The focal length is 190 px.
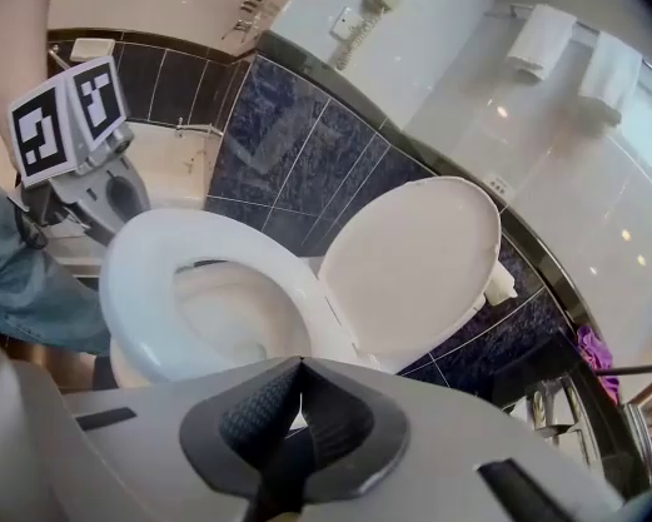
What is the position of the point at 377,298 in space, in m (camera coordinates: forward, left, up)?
(0.446, -0.124, -0.089)

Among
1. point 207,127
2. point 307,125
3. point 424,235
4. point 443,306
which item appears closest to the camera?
point 443,306

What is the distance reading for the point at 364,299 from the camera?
46.2 centimetres

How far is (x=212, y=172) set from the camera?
1.485 feet

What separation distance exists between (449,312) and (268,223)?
0.65m

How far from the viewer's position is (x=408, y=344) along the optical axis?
1.240ft

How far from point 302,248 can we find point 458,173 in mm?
722

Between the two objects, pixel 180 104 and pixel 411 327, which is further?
pixel 180 104

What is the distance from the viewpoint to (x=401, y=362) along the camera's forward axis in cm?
45.5

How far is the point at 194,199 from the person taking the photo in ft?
1.67

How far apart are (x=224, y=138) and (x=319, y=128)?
279 millimetres

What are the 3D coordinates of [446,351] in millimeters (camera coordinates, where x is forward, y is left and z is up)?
(531, -391, -284)

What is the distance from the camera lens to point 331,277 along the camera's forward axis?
52.6cm

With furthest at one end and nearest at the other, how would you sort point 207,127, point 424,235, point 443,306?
point 207,127
point 424,235
point 443,306

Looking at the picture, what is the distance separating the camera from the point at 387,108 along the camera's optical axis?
1.764 ft

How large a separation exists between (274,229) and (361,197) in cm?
39.3

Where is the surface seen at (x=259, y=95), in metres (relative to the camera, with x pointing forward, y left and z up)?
(0.360, 0.151, 0.410)

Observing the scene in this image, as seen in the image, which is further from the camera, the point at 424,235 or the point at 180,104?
the point at 180,104

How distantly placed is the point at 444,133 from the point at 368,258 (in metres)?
0.52

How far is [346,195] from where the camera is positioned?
79.4 cm

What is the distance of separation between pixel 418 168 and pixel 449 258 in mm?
404

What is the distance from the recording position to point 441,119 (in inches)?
20.84

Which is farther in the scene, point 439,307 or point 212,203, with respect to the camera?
point 212,203
